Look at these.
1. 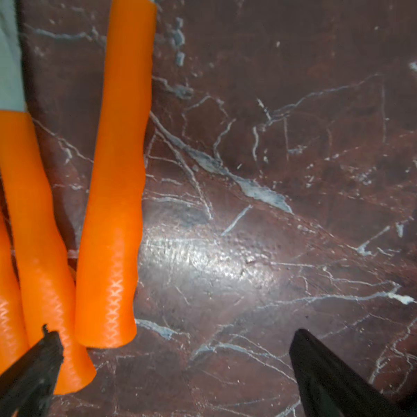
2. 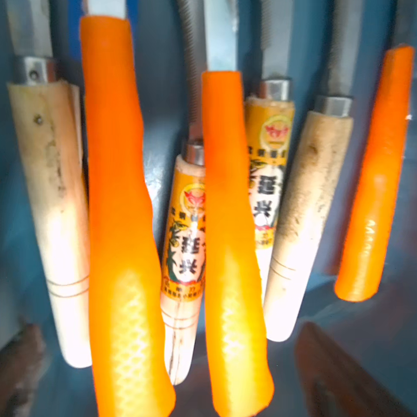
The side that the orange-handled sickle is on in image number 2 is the left.
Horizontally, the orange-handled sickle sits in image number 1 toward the left.
